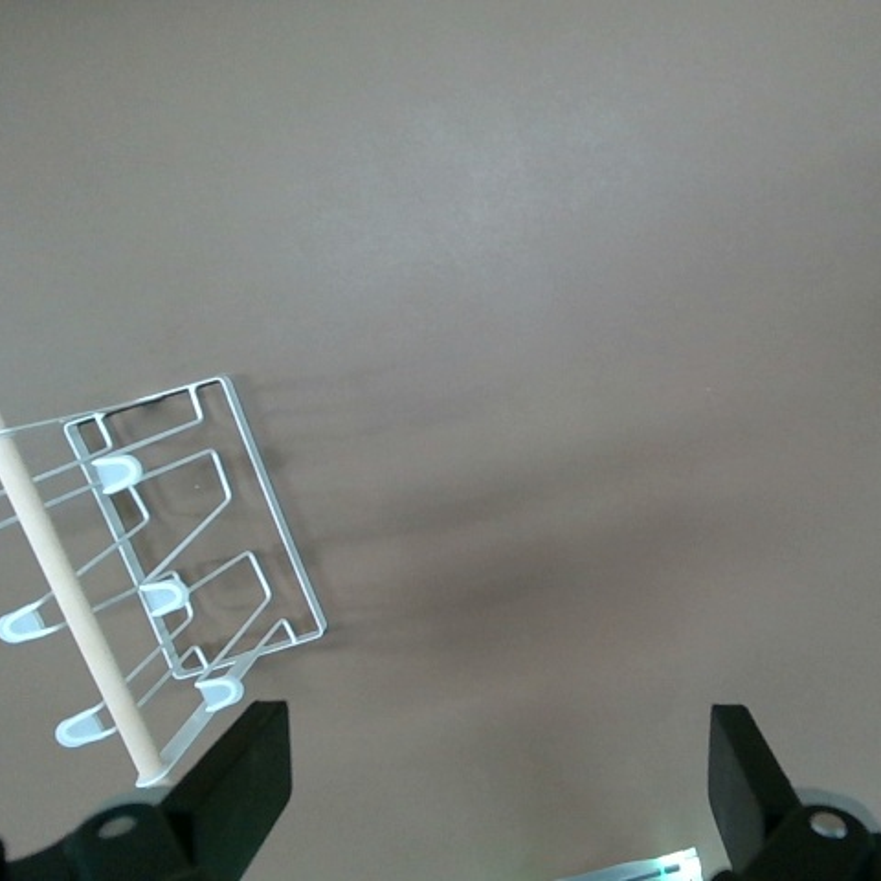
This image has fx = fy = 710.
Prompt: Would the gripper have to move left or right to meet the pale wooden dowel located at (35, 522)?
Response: Left.

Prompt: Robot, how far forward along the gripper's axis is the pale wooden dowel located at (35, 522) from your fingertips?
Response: ~23.1 centimetres.

